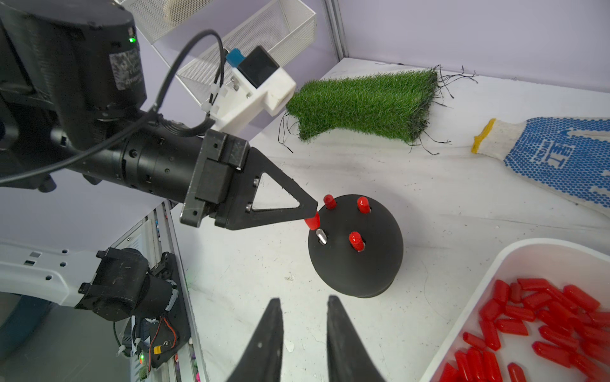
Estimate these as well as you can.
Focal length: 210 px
### What advance is still needed to bring the fingertips level with the white tray at (551, 258)? Use a full sentence.
The remaining forward travel before the fingers are even with the white tray at (551, 258) is 3.9 inches.

### Is the white tray at (551, 258) found on the right side of the jaws from the camera's view?
Yes.

### Measure the sideways offset of the red cap at (363, 202) from the jaws. Use a full sentence.
I need to move sideways to line up with the red cap at (363, 202), and the move is 2.6 inches to the right.

### Teleop check — nudging the hand 10 inches forward, would it still be short of the red cap at (363, 202)?
No.

